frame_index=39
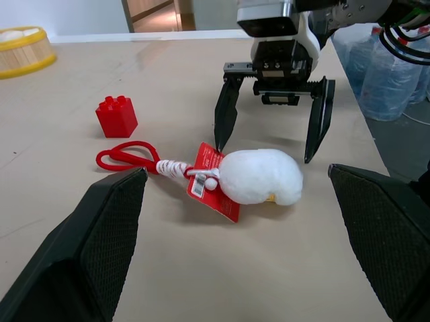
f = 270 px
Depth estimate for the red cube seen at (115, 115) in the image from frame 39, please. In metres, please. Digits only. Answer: 0.293
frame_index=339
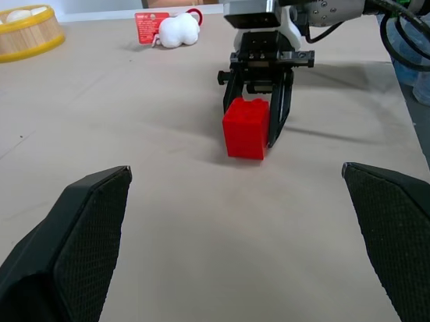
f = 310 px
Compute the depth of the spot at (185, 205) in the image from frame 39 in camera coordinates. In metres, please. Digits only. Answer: 0.225
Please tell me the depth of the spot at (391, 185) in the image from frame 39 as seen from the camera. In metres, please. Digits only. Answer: 0.073
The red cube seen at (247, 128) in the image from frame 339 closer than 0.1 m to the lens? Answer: no
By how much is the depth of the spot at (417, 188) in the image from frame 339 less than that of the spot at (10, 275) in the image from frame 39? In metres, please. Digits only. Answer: 0.116
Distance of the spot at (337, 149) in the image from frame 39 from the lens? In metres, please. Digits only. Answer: 0.269
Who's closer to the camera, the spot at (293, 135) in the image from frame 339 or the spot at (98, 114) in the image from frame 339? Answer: spot at (293, 135) in the image from frame 339
